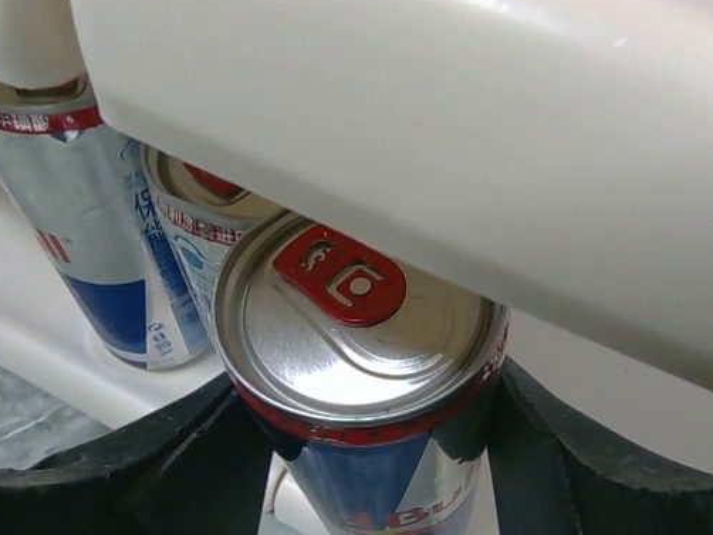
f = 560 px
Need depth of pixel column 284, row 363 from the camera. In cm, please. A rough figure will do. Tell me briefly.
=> The distance from the camera to pixel column 284, row 363 is 9 centimetres.
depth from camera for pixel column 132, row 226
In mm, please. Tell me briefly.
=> Pixel column 132, row 226 appears at a camera distance of 169 millimetres.
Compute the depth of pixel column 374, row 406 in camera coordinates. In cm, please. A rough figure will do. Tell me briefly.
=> Seen from the camera, pixel column 374, row 406 lies at a depth of 9 centimetres.
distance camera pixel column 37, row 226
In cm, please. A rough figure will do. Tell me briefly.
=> Pixel column 37, row 226 has a depth from the camera of 17 centimetres.
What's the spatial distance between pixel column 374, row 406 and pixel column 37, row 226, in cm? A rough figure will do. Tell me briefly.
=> The distance of pixel column 374, row 406 from pixel column 37, row 226 is about 13 centimetres.
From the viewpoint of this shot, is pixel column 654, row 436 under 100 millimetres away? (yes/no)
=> No
